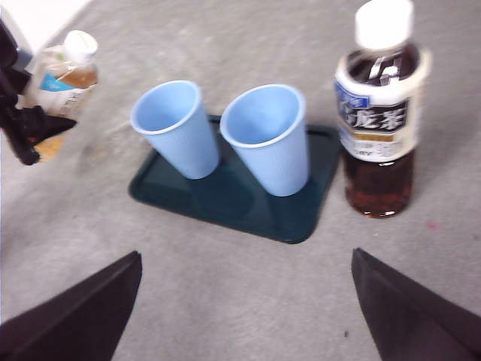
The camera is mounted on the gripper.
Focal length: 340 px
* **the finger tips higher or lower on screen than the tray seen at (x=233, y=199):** Lower
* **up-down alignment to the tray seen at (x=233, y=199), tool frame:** Down: 10.1 cm
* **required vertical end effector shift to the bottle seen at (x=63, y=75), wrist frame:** Up: 4.3 cm
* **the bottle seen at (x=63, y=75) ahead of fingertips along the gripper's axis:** 29.0 cm
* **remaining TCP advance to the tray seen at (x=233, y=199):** 27.3 cm
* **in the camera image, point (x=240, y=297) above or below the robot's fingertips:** Below
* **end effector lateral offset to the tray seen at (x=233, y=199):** Left: 1.6 cm
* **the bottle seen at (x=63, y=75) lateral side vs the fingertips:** Left
